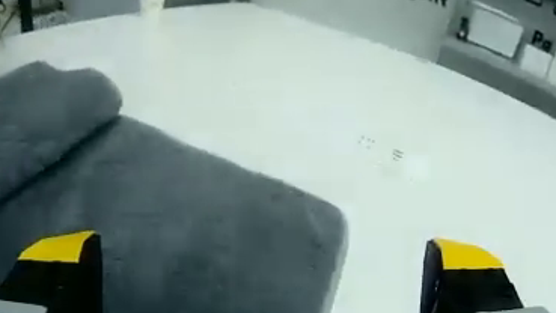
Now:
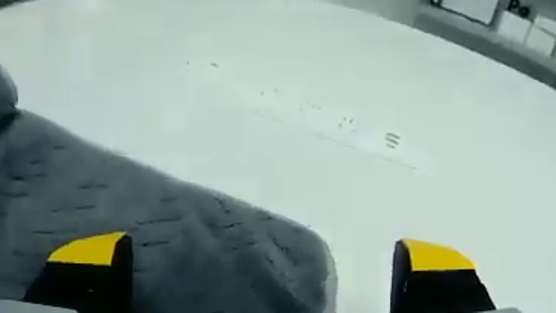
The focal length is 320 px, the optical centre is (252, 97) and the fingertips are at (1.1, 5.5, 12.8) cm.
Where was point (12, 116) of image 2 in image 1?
[116, 120]
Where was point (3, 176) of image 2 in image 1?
[119, 163]
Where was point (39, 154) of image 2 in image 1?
[146, 149]
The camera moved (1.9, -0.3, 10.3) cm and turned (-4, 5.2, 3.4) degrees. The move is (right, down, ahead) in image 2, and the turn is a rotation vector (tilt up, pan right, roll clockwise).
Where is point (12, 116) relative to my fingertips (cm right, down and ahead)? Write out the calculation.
In image 1: (116, 120)
Lens distortion: too large to triangulate
Depth by eye: about 20.3 cm
Right of the camera: about -19.2 cm
Down from the camera: about 1.5 cm
Offset = (right, down, depth) - fingertips = (-19.2, 1.5, 20.3) - (1.1, 5.5, 12.8) = (-20.3, -4.0, 7.5) cm
Would closing now pinch that exact spot? no
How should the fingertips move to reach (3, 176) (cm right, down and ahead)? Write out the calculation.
In image 1: (119, 163)
Lens distortion: too large to triangulate
Depth by eye: about 15.5 cm
Right of the camera: about -16.1 cm
Down from the camera: about 5.1 cm
Offset = (right, down, depth) - fingertips = (-16.1, 5.1, 15.5) - (1.1, 5.5, 12.8) = (-17.2, -0.4, 2.7) cm
Would closing now pinch that exact spot? no
